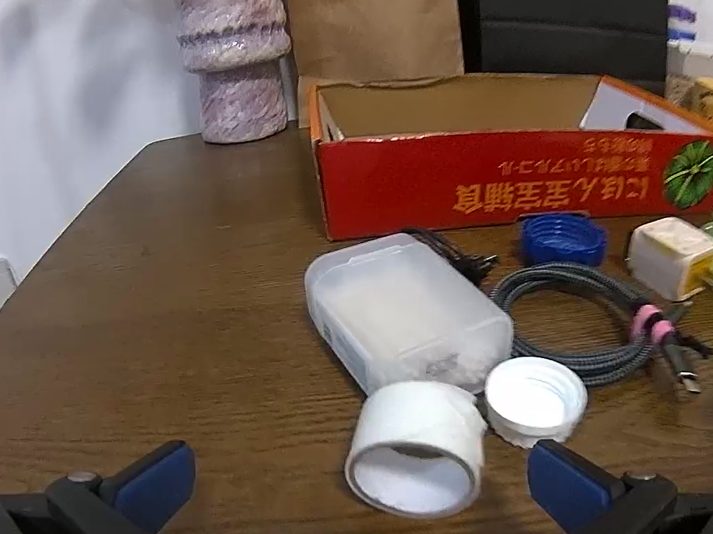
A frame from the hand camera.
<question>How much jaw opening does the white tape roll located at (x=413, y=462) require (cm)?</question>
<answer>4.2</answer>
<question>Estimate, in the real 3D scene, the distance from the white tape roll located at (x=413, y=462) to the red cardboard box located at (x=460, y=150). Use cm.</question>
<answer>21.6</answer>
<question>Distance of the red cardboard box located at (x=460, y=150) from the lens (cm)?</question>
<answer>32.0</answer>
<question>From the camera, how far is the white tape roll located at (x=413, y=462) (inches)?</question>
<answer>7.1</answer>
